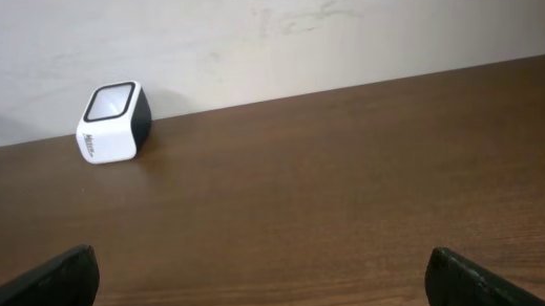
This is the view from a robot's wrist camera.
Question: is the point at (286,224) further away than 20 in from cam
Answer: No

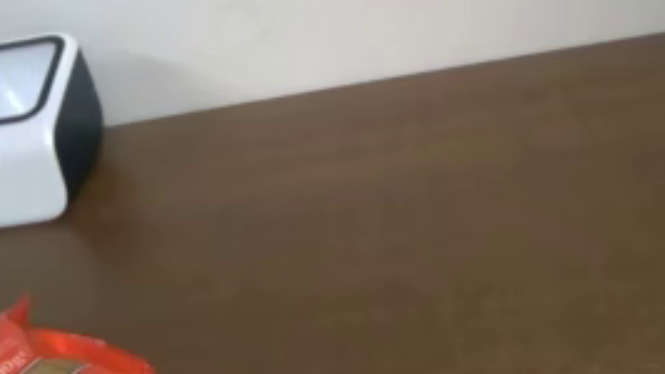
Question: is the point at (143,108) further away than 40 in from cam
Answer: No

